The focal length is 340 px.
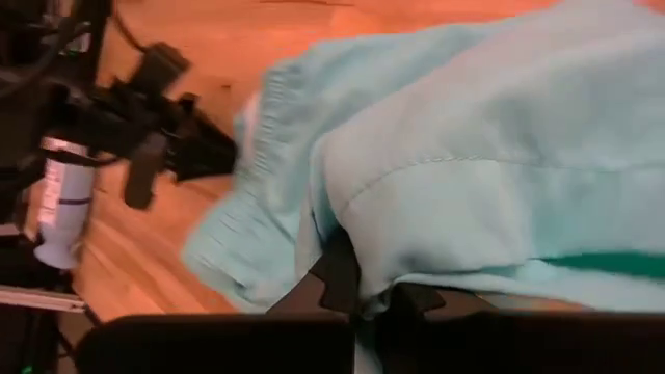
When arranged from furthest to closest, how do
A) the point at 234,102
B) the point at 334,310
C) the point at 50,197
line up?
the point at 50,197
the point at 234,102
the point at 334,310

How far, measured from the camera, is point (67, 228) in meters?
0.52

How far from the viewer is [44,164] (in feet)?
1.73

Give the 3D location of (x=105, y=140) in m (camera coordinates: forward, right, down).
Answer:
(0.288, -0.196, -0.041)

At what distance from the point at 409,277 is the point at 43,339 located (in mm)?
835

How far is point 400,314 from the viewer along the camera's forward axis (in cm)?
6.8

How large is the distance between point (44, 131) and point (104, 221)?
32.6cm

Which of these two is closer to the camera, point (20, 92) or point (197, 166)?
point (20, 92)

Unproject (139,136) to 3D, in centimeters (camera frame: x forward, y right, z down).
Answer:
(29.5, -17.0, -4.6)

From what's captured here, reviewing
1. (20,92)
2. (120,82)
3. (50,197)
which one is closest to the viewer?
(20,92)

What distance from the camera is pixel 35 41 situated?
1.763 feet

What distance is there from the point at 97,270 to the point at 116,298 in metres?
0.07

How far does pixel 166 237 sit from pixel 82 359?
445 mm

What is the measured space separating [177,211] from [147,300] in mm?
138

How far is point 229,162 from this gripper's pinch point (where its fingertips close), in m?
0.26

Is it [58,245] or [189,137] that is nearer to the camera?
[189,137]

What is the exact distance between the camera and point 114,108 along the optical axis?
287mm

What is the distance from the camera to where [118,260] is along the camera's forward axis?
498mm

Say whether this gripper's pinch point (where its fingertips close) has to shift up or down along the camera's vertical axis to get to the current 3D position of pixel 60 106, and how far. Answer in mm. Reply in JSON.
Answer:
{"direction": "up", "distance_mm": 85}

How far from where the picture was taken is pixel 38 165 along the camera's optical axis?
0.53 metres

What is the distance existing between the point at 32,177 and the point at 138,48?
0.883 ft

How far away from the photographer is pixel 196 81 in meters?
0.41

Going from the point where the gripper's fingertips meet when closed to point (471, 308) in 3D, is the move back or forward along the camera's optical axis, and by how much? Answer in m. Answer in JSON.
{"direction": "back", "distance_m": 0.051}

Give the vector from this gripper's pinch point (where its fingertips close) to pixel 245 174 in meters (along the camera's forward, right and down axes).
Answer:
(0.225, -0.097, -0.033)

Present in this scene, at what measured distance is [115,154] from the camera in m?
0.29

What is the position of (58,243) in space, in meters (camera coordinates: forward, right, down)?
(0.527, -0.433, 0.087)
